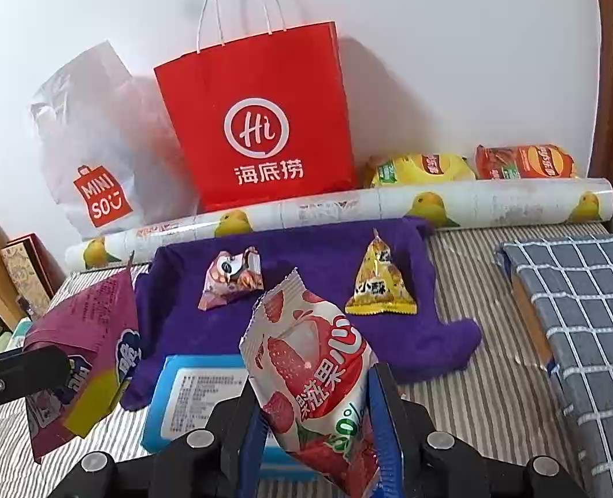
* **closer one (the strawberry packet at 314,380, the blue box at 187,397):** the strawberry packet
* **nearest pick (point 58,263, point 554,344):** point 554,344
* **depth of point 388,234:** 0.42 metres
* **point 103,426 depth (from camera):** 0.29 metres
* **point 169,95 camera range:** 0.41 metres
* **point 161,290 depth (from camera):** 0.42 metres
* **point 284,249 camera depth:** 0.45 metres
